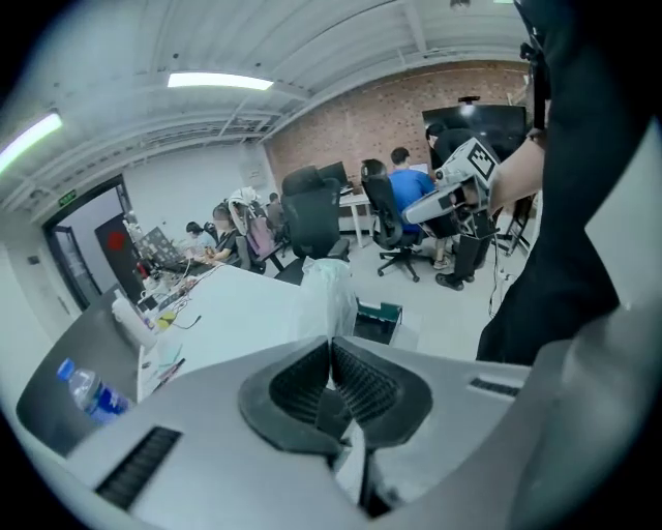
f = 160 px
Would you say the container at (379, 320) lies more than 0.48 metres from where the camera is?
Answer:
no
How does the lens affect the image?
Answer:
It gives a wide fisheye view with curved lines and dark corners.
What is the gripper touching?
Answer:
Thin, whitish plastic-like material
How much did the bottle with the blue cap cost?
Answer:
Can't tell from the photo
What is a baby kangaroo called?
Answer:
A joey
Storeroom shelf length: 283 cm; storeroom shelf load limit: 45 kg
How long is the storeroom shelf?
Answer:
283 cm
